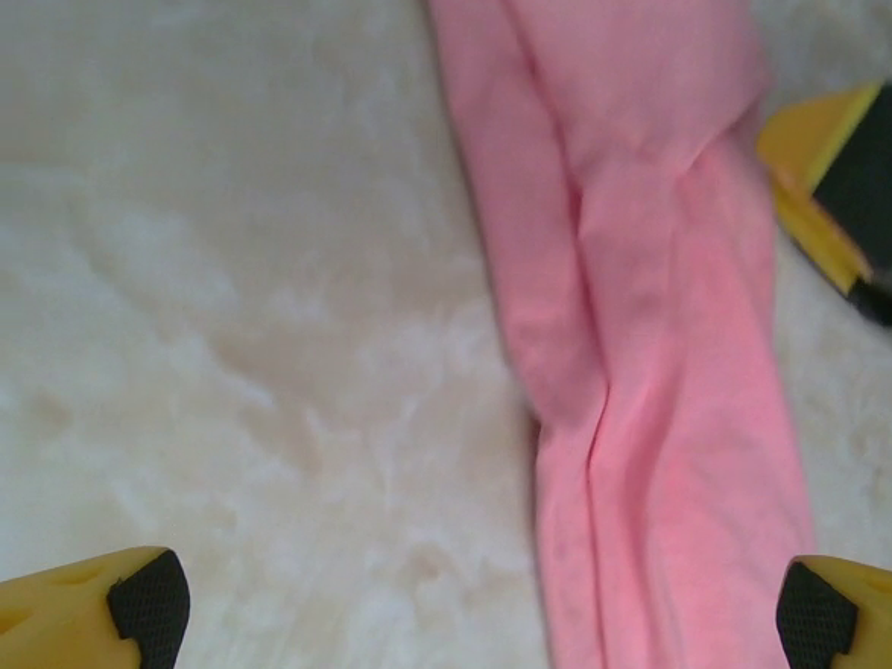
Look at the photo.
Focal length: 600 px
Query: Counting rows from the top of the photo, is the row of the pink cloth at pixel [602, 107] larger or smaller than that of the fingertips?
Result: smaller
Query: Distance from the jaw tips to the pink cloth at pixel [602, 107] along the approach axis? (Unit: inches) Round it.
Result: 7
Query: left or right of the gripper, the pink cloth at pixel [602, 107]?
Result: right
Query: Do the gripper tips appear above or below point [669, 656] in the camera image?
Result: above
